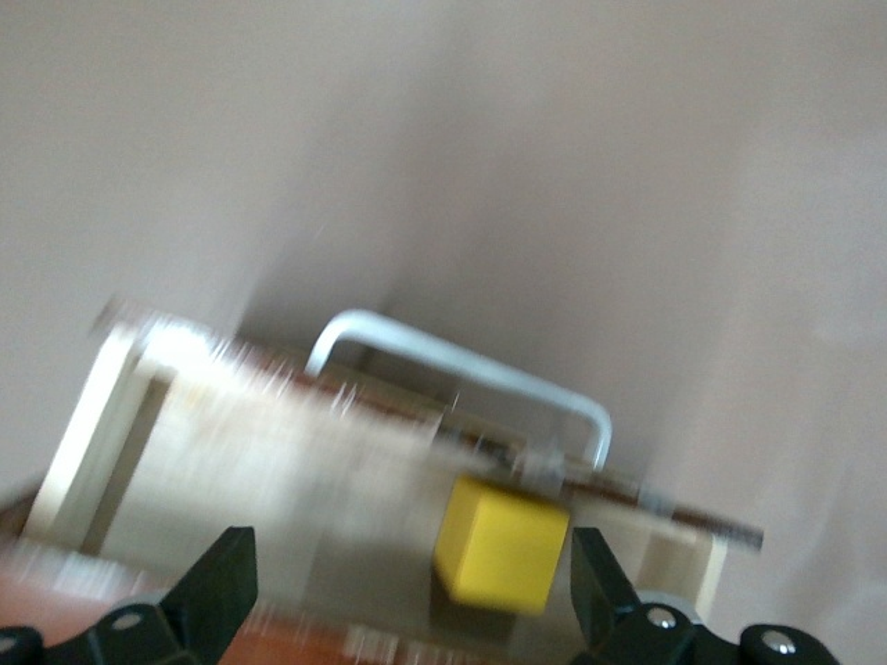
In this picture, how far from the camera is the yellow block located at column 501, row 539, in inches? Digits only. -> 10.3
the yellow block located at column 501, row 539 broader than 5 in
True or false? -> False
